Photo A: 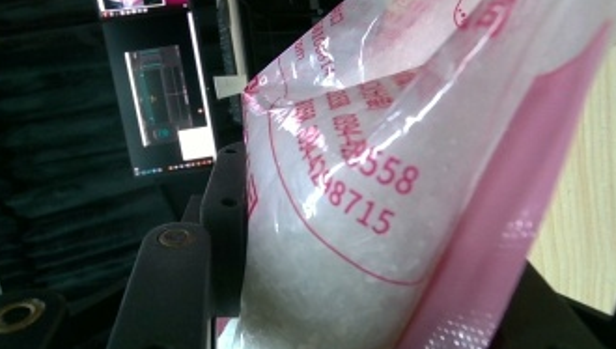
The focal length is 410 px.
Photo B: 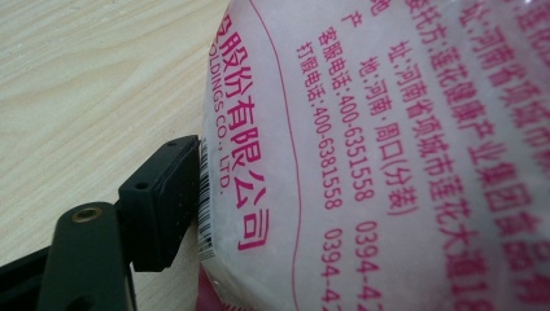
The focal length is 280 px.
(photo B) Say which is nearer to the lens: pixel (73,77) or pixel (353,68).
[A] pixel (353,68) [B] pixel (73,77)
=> A
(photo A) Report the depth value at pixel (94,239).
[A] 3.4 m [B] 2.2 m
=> B
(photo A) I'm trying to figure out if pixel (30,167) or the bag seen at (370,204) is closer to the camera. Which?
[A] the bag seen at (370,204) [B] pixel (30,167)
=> A
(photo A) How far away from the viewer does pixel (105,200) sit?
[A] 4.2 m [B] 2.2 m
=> B
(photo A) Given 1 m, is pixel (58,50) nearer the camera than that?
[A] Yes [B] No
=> B
